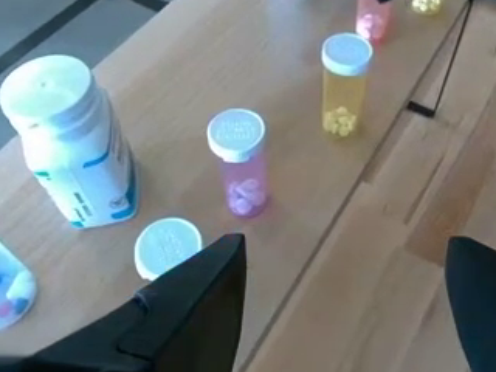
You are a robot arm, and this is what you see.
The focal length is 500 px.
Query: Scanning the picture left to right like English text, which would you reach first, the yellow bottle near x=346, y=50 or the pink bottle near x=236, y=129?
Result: the pink bottle
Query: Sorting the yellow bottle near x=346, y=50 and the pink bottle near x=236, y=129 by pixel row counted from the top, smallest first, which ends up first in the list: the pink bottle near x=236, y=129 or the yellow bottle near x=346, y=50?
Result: the yellow bottle
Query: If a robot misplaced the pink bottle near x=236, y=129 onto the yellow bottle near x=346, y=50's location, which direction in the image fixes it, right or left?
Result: left
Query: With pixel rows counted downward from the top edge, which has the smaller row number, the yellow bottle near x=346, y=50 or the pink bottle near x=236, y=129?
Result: the yellow bottle
